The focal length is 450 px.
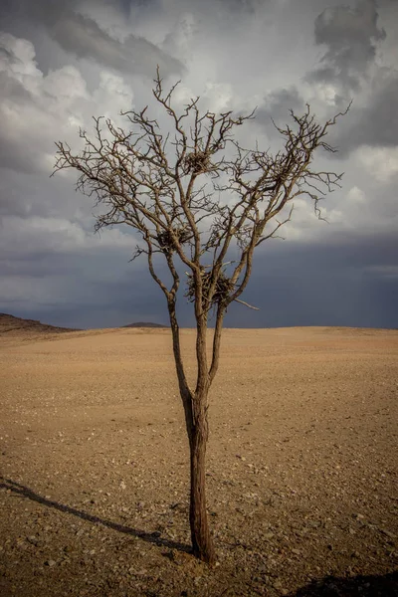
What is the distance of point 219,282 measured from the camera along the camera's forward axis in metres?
6.00

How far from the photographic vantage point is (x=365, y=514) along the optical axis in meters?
7.20

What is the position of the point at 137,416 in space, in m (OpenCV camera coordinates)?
(-1.90, 3.67, 13.88)

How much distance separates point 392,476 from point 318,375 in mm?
11920

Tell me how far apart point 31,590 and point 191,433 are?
256 centimetres

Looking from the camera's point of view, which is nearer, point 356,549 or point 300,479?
point 356,549

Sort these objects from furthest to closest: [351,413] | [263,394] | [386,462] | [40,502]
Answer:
[263,394] > [351,413] > [386,462] > [40,502]

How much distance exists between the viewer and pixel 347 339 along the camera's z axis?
42.7 meters

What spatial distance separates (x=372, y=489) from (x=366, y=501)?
0.65m

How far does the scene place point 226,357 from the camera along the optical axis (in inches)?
1125

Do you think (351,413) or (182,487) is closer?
(182,487)

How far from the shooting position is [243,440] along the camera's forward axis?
11.4 metres

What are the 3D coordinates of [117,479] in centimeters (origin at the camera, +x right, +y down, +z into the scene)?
(-159, 354, 876)

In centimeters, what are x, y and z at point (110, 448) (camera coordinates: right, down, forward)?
(-212, 361, 1076)

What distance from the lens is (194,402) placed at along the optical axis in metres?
5.63

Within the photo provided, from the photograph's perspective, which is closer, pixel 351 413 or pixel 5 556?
pixel 5 556

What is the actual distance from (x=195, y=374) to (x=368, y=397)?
7.80 m

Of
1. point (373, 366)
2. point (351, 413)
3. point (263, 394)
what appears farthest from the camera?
point (373, 366)

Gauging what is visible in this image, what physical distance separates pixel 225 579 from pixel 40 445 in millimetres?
7024

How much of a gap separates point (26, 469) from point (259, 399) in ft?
29.4

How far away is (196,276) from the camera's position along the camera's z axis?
5.58m

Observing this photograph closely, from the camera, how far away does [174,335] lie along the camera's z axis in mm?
6059

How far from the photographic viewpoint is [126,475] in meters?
8.98
